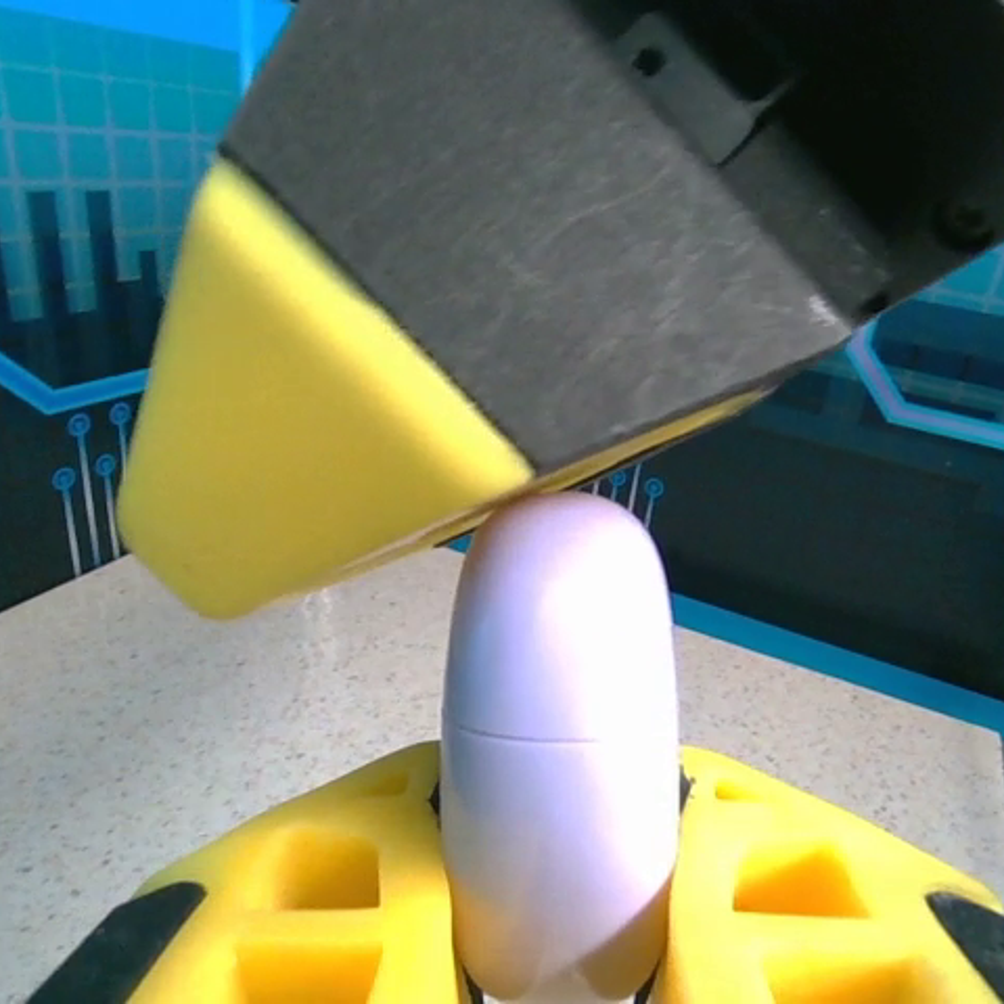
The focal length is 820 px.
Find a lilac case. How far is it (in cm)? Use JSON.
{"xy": [555, 754], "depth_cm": 6.1}
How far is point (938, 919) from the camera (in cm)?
6.2
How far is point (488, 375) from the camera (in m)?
0.061
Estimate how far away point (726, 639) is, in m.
0.706
